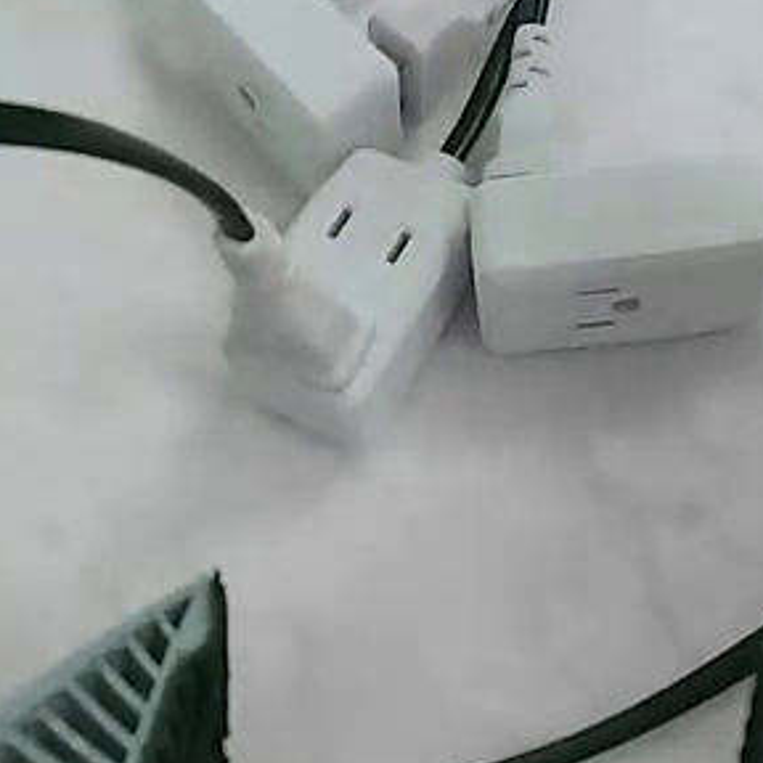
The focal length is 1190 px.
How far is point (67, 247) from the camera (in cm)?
24.4
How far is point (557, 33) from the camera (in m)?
0.242
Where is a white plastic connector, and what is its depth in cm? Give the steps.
Position in the image: (377, 245)
Edges: (283, 415), (441, 157)
Size in pixels = √((441 − 283)² + (415 − 157)²) = 303 px
Real size ≈ 5.7 cm
Distance from the camera = focal length × real size ÷ size in pixels = 1190 × 5.7 ÷ 303 = 22.4 cm
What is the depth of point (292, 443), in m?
0.216
